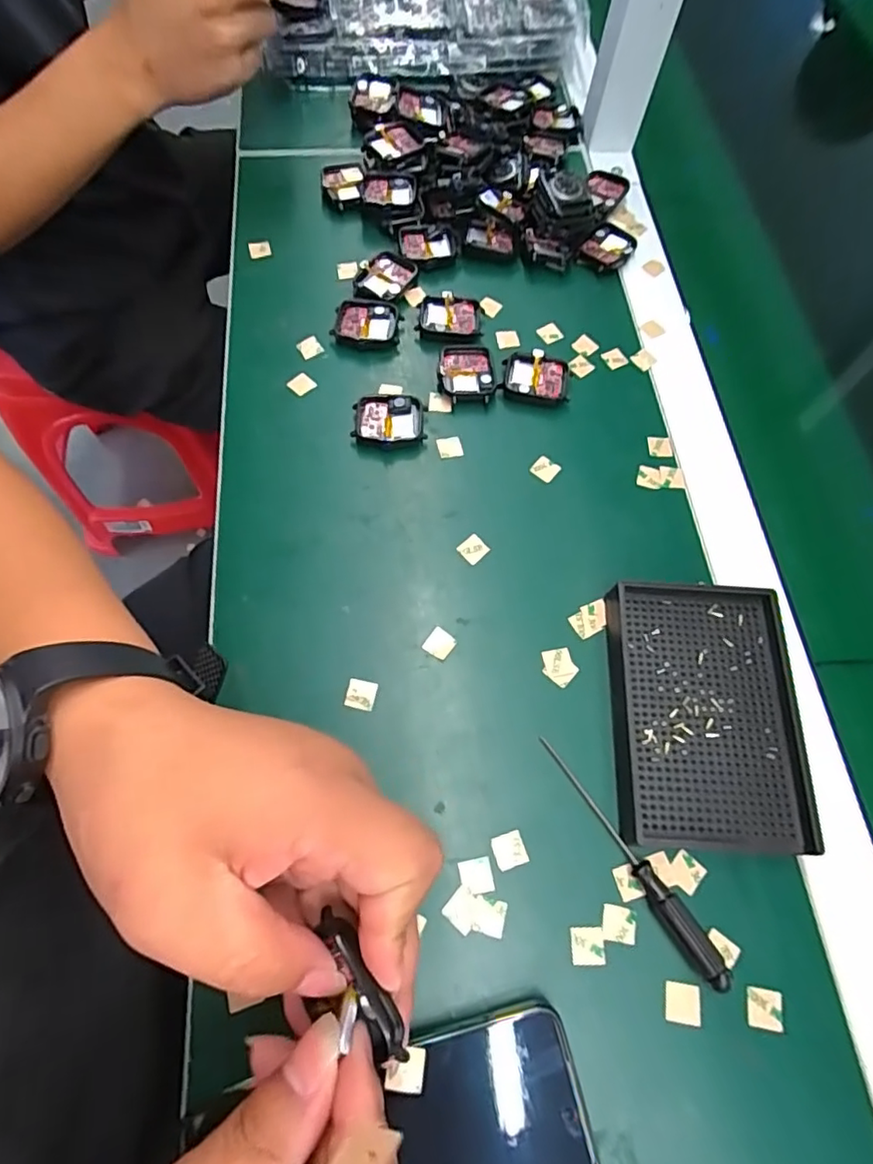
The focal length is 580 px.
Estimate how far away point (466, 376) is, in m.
0.40
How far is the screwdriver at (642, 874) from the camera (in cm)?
28.7
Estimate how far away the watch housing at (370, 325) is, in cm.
42.3
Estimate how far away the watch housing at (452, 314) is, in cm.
42.6
